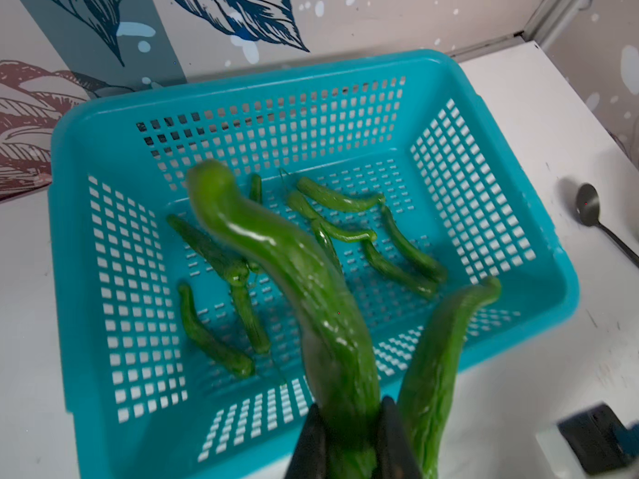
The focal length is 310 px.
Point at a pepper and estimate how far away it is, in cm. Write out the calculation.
Location: (235, 360)
Opposite edges: (180, 301), (245, 377)
Apparent size = √((245 - 180)² + (377 - 301)²) = 100 px
Physical size ≈ 8.7 cm
Distance = focal length × physical size / apparent size = 310 × 8.7 / 100 = 27.0 cm
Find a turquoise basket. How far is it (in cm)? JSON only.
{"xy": [385, 124], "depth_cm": 34.6}
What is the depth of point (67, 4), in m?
0.225
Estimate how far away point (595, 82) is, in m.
0.490
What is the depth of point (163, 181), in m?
0.294
